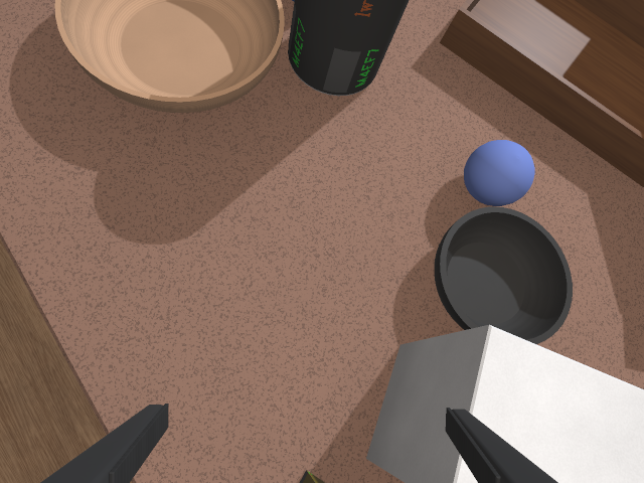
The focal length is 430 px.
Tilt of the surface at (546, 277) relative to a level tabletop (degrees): 64 deg
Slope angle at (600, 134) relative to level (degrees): 90 deg
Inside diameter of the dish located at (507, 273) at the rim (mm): 77 millimetres
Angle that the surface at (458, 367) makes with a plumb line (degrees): 0 deg
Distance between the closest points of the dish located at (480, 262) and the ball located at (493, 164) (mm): 5 millimetres
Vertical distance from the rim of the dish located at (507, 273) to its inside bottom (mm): 24 millimetres
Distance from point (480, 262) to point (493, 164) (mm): 63 millimetres
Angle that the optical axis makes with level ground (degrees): 69 deg
